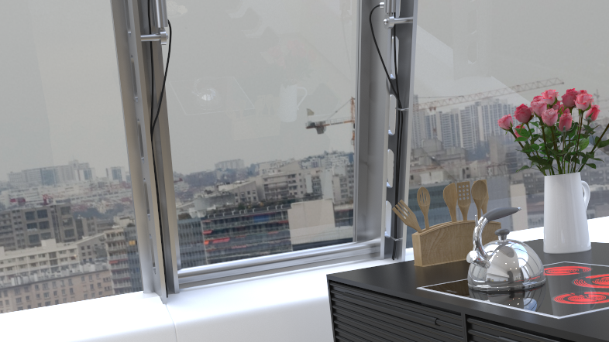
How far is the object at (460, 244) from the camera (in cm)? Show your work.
Opposite edges: (411, 241), (501, 227)
Physical size ≈ 35.5 cm
Size in the image = √((501 − 411)² + (241 − 227)²) = 91 px
Focal length ≈ 690 px
Depth = focal length × physical size / size in the image = 690 × 35.5 / 91 = 269.2 cm
